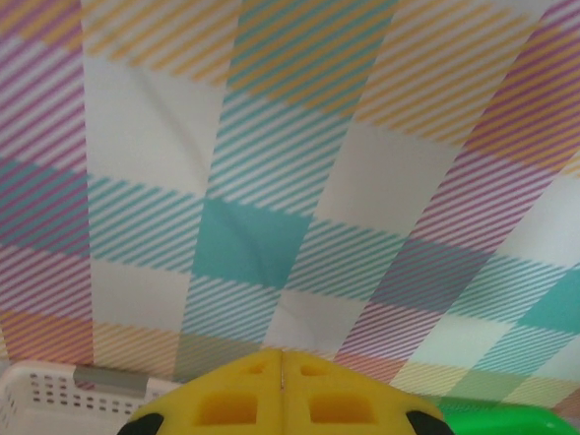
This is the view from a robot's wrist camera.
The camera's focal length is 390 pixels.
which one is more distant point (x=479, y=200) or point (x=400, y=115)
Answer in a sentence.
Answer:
Point (x=479, y=200) is deeper.
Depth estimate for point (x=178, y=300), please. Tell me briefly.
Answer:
Depth: 0.368 meters.
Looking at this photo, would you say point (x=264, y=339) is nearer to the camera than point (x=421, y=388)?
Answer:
yes
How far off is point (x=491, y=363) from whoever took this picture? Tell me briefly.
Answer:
0.469 meters or so.
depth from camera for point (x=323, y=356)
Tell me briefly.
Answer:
0.438 meters.
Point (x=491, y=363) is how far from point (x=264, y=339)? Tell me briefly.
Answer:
0.283 meters
